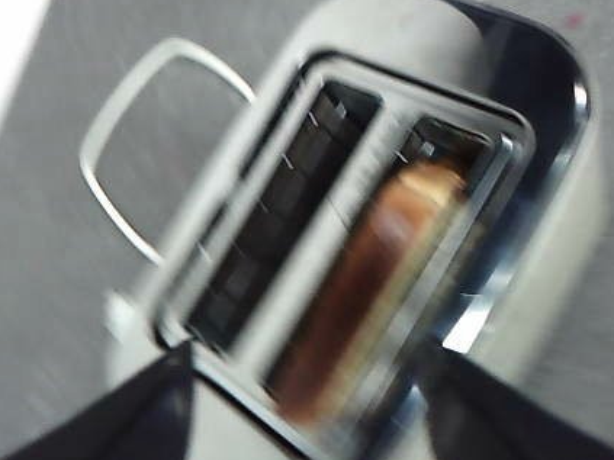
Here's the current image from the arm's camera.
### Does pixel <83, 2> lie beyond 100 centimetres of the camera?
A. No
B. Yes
A. No

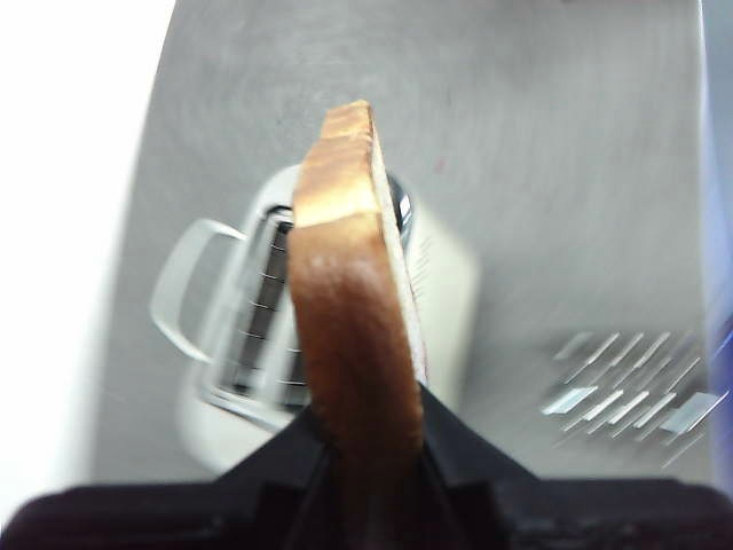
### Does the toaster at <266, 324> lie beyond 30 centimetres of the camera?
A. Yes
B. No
A. Yes

